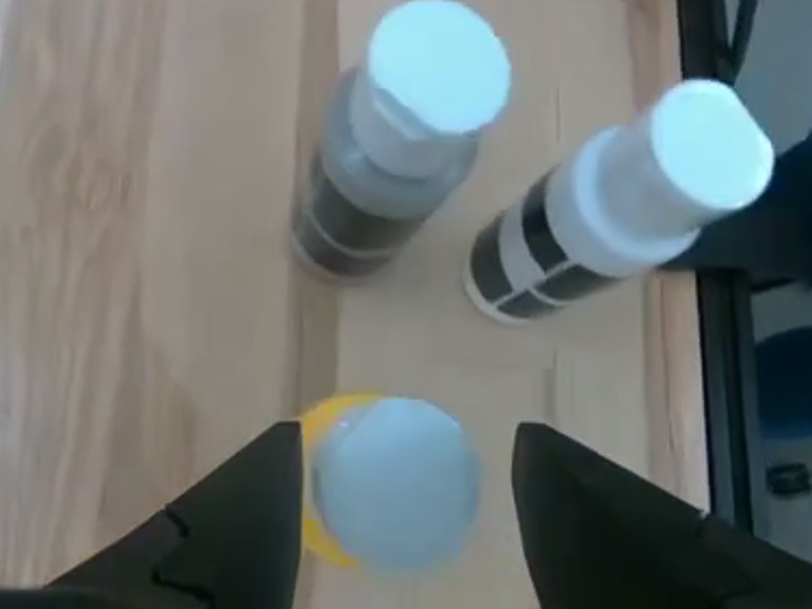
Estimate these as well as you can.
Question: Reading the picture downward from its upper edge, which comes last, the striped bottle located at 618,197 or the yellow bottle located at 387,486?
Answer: the yellow bottle

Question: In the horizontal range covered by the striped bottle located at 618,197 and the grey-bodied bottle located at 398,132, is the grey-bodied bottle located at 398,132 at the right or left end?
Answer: left

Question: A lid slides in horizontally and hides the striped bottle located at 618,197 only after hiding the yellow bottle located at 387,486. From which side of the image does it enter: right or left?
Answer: left

